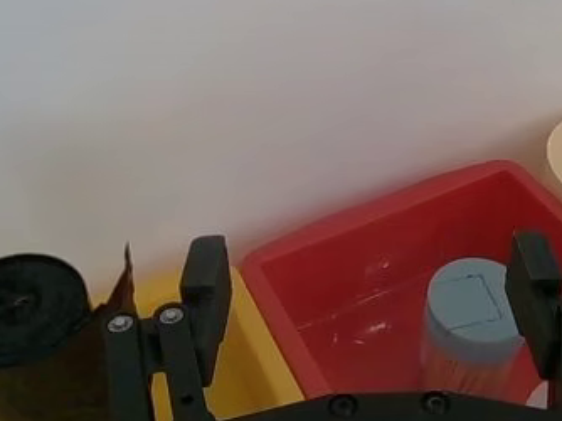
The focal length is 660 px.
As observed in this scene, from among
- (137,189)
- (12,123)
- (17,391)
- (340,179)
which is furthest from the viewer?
(340,179)

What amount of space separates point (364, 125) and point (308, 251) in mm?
78

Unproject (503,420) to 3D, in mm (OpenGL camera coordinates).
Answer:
(43, -40, -125)

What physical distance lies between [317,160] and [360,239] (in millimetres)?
53

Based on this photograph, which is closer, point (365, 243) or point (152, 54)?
point (152, 54)

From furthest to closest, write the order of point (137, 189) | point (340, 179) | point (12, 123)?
1. point (340, 179)
2. point (137, 189)
3. point (12, 123)

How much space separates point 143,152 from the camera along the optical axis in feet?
1.060

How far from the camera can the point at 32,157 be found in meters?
0.301

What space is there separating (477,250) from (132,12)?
27.1cm

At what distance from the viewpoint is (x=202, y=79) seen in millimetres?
312

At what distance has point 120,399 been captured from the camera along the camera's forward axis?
0.481 feet

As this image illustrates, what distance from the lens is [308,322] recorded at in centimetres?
40.2

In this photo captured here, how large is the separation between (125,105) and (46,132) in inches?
1.37

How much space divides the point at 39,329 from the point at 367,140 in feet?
0.731

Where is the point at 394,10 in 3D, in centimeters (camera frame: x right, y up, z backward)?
(5.8, 10.2, -33.2)

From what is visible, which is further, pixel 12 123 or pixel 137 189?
pixel 137 189

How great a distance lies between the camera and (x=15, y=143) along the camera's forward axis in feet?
0.963

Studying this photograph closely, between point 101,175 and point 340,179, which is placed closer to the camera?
point 101,175

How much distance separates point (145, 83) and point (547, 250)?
0.200 m

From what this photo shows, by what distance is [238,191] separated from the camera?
1.188 feet

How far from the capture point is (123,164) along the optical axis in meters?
0.322

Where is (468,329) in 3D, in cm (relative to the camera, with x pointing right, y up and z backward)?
(8.6, -5.4, -29.6)

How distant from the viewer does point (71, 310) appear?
21.5 centimetres
